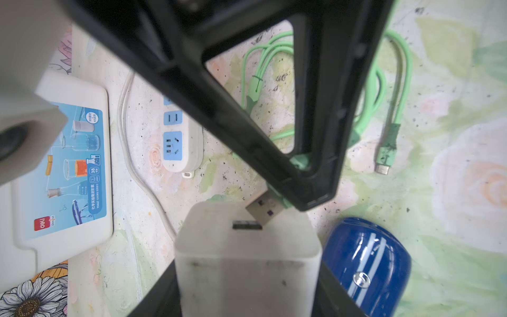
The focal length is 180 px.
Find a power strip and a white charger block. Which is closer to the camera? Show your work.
Power strip: pixel (182, 145), depth ~ 21.8 cm
White charger block: pixel (247, 272), depth ~ 6.1 cm
Compare the depths: 6.1 < 21.8
Answer: white charger block
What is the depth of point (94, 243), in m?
0.31
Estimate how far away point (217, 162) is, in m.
0.23
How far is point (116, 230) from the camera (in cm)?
34.1
